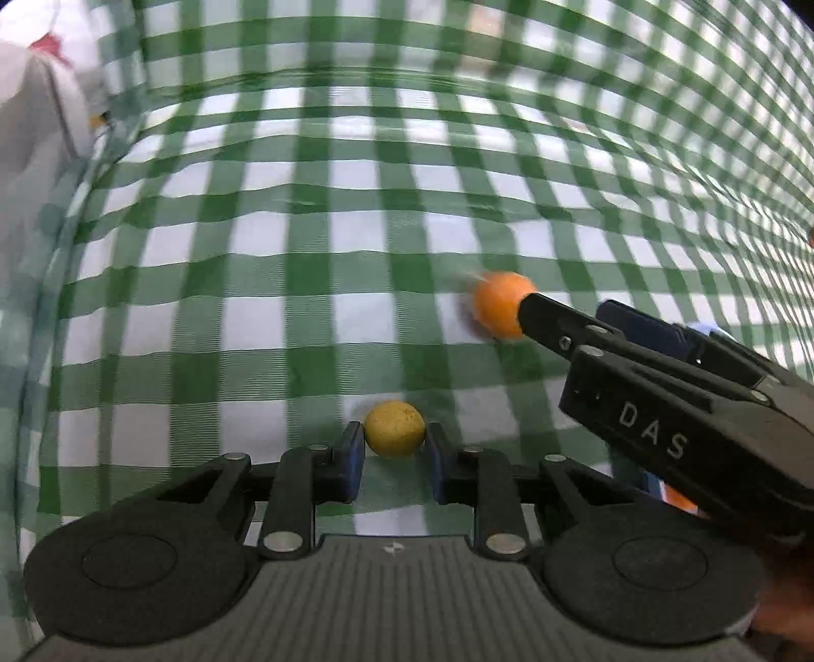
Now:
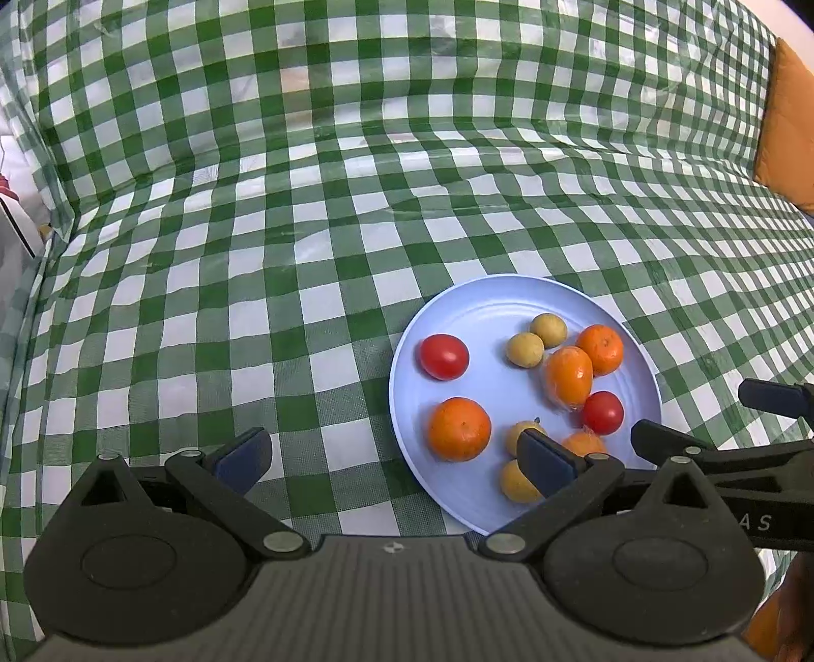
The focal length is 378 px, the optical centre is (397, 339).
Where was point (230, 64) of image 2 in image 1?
out of view
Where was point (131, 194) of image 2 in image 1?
[233, 95]
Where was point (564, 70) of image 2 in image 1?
[714, 109]
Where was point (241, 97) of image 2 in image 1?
[418, 17]
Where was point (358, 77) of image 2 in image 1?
[553, 46]
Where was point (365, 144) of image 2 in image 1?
[546, 121]
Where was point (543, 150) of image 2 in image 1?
[692, 184]
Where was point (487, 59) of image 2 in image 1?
[663, 76]
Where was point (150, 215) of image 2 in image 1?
[274, 128]
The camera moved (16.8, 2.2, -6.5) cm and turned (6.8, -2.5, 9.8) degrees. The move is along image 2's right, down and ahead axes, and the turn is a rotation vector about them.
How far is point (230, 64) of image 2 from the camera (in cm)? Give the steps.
Same point in image 1: out of view, so can't triangulate
Depth ≈ 31.8 cm
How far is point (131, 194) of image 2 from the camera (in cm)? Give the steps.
Same point in image 1: (233, 95)
Lens distortion: too large to triangulate
Depth ≈ 37.2 cm
